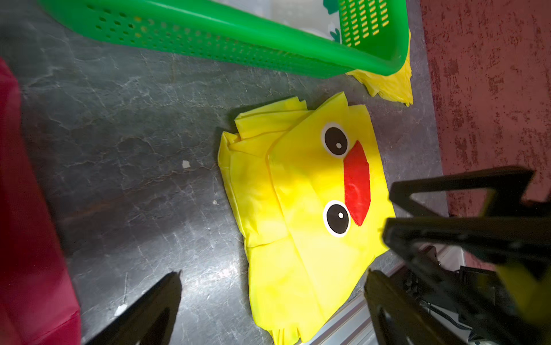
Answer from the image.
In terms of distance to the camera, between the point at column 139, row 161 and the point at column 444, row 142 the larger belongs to the point at column 444, row 142.
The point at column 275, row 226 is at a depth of 206 mm.
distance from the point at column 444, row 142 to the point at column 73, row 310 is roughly 798 mm
